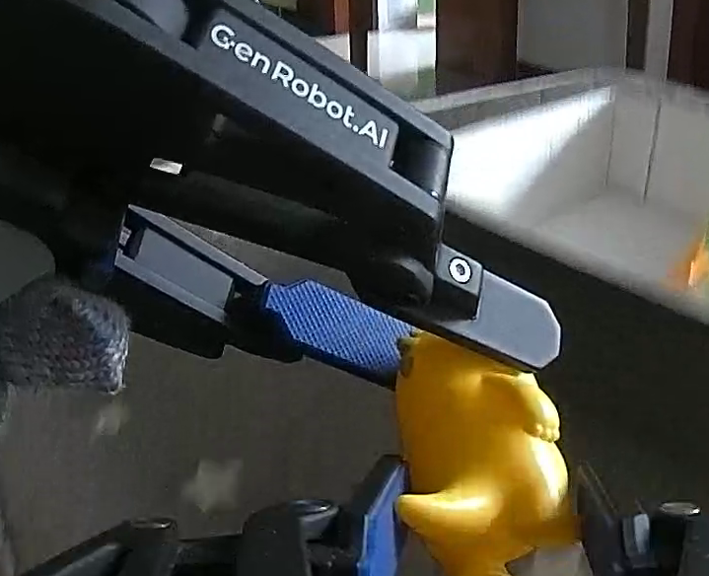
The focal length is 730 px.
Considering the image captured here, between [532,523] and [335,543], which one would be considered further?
[532,523]

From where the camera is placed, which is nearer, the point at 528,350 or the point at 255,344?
the point at 528,350

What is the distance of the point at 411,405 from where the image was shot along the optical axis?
165 millimetres

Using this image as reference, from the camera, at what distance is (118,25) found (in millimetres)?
95

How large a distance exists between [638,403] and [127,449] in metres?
0.20

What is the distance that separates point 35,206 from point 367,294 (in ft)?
0.23

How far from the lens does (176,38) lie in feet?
0.33

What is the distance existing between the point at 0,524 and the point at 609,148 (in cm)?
39.3

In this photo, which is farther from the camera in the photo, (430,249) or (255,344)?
(255,344)

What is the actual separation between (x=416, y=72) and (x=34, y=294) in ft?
11.37

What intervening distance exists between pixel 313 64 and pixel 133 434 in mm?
219

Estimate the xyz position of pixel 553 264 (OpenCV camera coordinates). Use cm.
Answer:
(7.1, -0.8, 25.8)

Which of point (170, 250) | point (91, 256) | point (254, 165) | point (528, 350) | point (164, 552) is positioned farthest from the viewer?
point (170, 250)

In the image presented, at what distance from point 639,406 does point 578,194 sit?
211 millimetres

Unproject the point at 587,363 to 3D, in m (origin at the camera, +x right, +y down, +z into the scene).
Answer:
(0.087, 0.029, 0.267)

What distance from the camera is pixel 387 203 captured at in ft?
0.40

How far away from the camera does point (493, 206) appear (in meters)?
0.39

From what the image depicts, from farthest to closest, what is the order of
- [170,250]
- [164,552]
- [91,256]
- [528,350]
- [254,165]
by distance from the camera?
1. [170,250]
2. [528,350]
3. [91,256]
4. [254,165]
5. [164,552]

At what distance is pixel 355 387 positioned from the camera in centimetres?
30.9

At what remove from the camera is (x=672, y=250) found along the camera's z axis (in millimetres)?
379

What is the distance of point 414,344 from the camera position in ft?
0.59

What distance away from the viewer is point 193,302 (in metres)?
0.18

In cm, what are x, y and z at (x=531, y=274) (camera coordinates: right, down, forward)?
(6.6, -0.5, 27.1)
